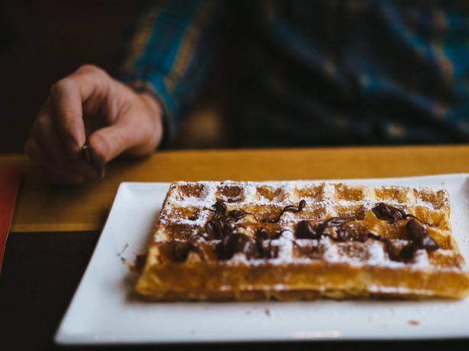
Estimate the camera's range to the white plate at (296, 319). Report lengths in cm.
37.9
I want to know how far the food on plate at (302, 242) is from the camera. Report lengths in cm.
41.4
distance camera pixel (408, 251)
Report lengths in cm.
40.7
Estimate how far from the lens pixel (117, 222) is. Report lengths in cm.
45.4
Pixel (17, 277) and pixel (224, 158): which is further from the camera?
pixel (224, 158)
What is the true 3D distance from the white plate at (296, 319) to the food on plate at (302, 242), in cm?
5.3
